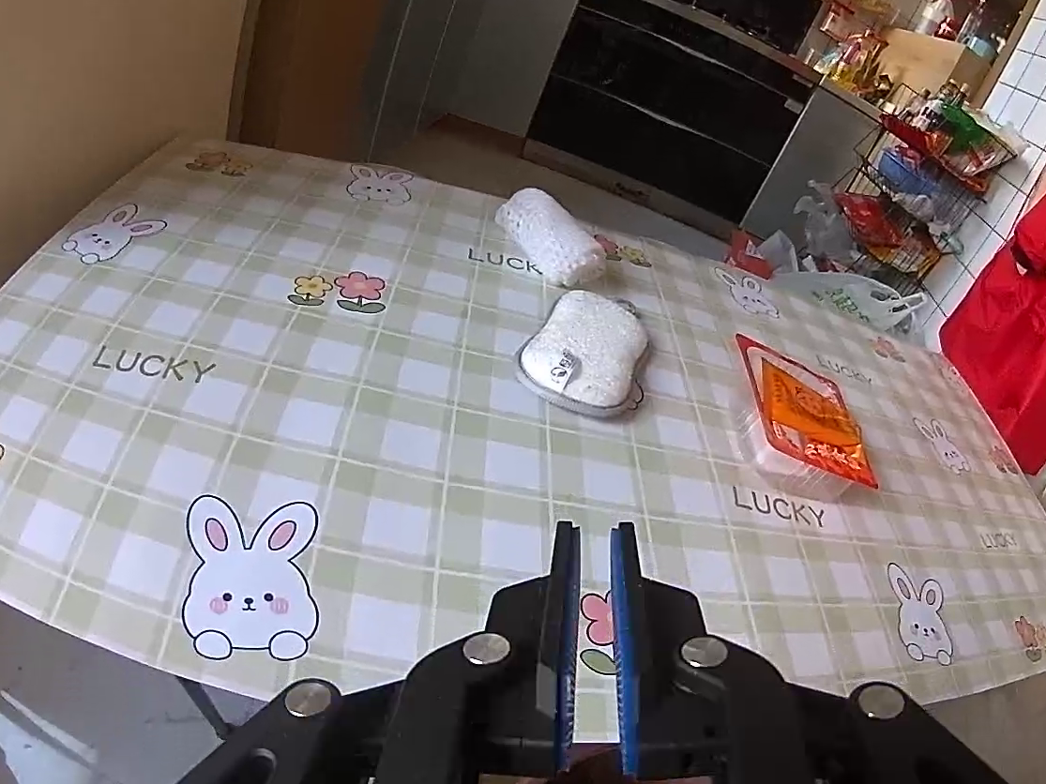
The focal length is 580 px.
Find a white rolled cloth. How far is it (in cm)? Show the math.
Position in the image: (553, 233)
Edges: (529, 265), (573, 218)
Span in pixels = √((573 − 529)² + (265 − 218)²) = 64 px
Physical span ≈ 6.2 cm
Distance = focal length × physical span / span in pixels = 580 × 6.2 / 64 = 56.2 cm
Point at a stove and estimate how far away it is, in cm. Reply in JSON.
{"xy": [669, 84], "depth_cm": 189.8}
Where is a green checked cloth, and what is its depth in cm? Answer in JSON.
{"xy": [312, 402], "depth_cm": 33.7}
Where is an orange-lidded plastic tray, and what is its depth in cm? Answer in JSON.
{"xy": [807, 414], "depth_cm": 44.2}
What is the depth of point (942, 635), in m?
0.388
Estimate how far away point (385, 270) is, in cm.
46.7
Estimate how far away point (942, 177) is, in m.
1.398
